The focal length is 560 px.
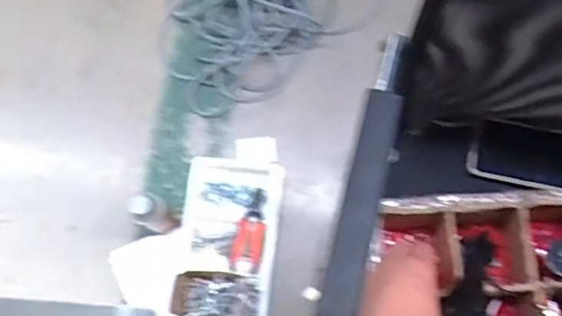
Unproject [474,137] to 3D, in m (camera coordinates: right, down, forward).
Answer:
(0.244, -0.026, 0.711)

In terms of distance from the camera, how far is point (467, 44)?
0.758m

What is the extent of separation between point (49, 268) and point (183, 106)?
16.00 inches

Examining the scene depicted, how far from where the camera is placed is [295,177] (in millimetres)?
1171

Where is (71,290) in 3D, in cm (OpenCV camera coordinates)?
(-39.7, 25.1, 106.8)

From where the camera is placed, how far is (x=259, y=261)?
1020 millimetres

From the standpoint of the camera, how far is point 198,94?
3.716 feet

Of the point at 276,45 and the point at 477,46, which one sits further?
the point at 276,45

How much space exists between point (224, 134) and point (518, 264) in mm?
646

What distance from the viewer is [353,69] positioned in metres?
1.022

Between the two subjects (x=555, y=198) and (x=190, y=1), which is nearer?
(x=555, y=198)

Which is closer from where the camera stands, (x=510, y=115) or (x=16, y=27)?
(x=510, y=115)

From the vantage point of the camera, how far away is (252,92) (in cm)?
113.1

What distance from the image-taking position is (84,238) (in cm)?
110.5

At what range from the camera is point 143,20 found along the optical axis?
1174 mm

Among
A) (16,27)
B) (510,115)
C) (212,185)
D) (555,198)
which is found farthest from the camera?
(16,27)

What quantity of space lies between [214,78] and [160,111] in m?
0.126

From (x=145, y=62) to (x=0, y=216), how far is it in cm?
42.4

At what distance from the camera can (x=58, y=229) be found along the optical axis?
111.6 centimetres

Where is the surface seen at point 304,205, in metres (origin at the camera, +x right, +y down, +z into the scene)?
(0.048, 0.096, 1.145)

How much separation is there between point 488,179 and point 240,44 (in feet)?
1.983

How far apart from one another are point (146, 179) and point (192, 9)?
0.362 m

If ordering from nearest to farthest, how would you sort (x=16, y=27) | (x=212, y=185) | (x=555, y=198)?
1. (x=555, y=198)
2. (x=212, y=185)
3. (x=16, y=27)
